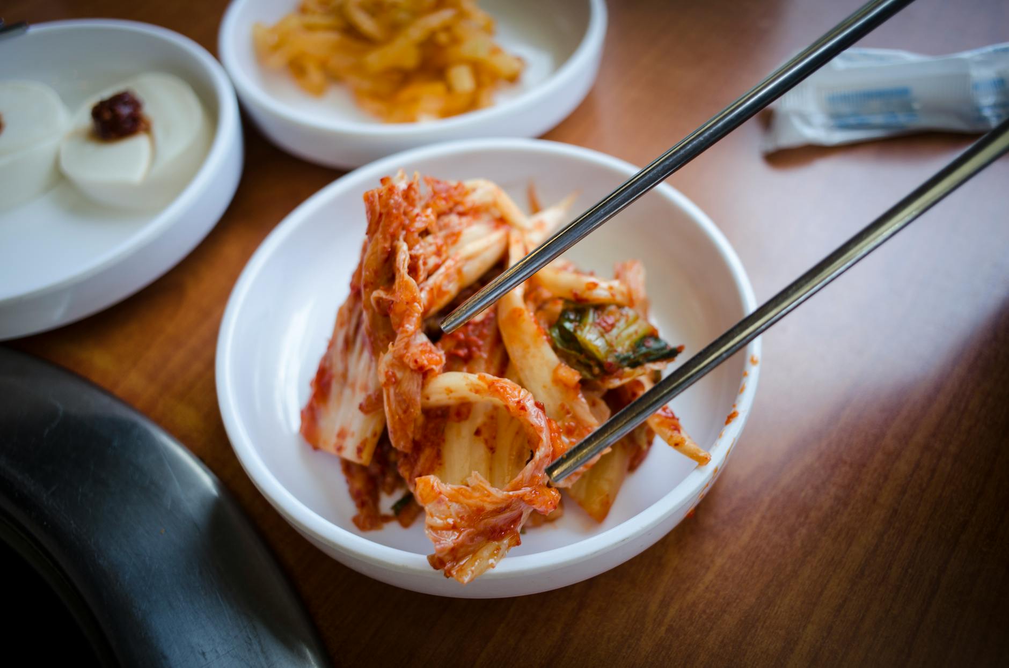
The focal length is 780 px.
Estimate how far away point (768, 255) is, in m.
0.216
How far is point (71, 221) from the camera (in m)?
0.233
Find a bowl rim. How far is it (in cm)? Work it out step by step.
Pixel: (414, 558)
Endpoints: (216, 380), (757, 384)
Span in pixels = √((757 − 216)² + (384 − 380)²) = 541 px
Real span ≈ 10.4 cm
Distance from the camera = focal length × real span / span in pixels = 780 × 10.4 / 541 = 15.0 cm
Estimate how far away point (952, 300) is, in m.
0.199
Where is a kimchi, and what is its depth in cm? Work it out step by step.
Pixel: (479, 372)
Endpoints: (434, 178), (516, 545)
Span in pixels = √((516 − 434)² + (545 − 178)²) = 376 px
Real span ≈ 7.8 cm
Distance from the camera = focal length × real span / span in pixels = 780 × 7.8 / 376 = 16.2 cm
